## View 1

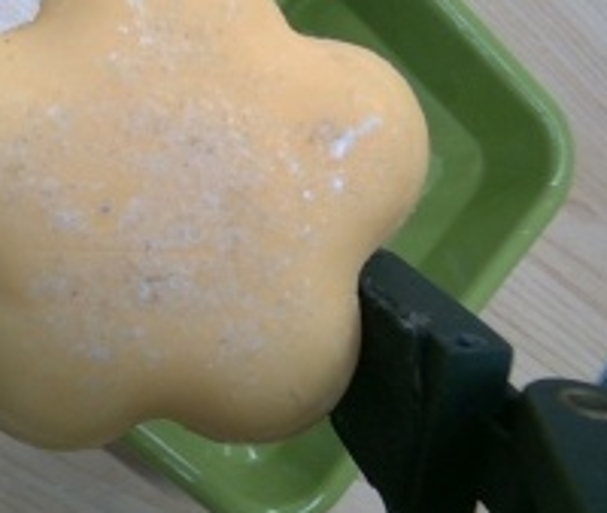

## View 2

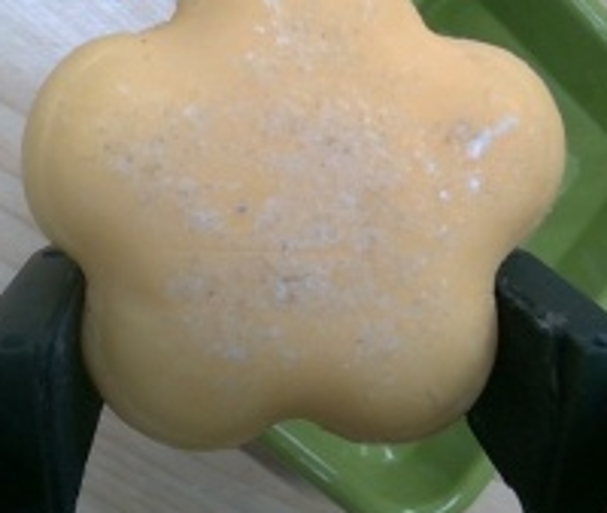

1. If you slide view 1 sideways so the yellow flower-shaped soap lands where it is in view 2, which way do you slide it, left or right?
Right.
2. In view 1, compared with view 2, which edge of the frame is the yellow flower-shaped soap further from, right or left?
Right.
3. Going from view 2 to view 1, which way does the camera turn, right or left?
Right.
